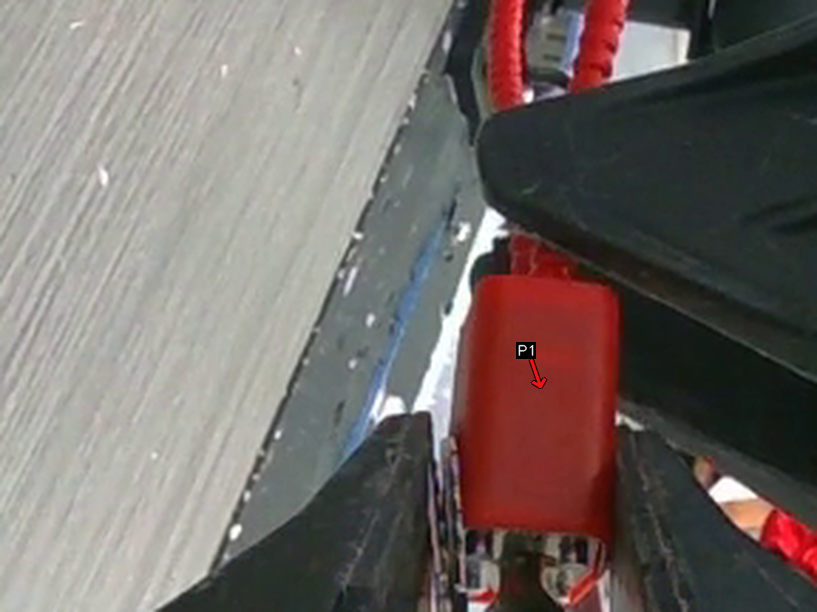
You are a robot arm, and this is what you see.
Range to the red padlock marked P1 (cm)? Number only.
13.6
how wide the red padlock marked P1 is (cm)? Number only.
1.7
